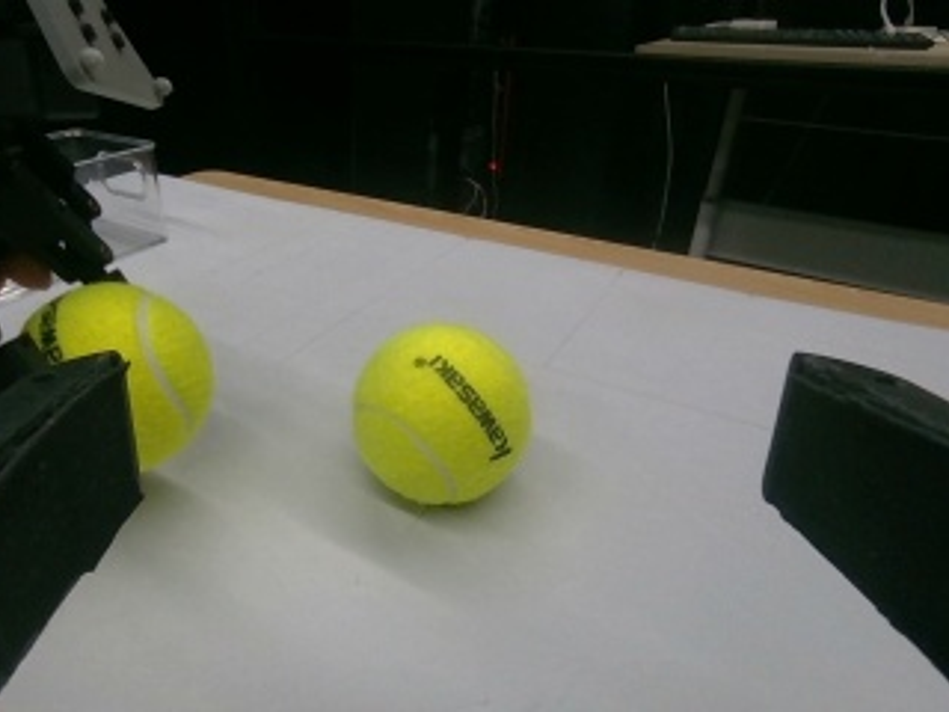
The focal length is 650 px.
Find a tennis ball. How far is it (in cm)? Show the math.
Location: (443, 416)
Endpoints: (441, 324), (441, 502)
Apparent size = 502 - 324 = 178 px
True size ≈ 6.1 cm
Distance = focal length · true size / apparent size = 650 · 6.1 / 178 = 22.3 cm
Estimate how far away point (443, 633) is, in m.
0.196
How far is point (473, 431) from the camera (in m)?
0.212
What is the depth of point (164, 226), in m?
0.490
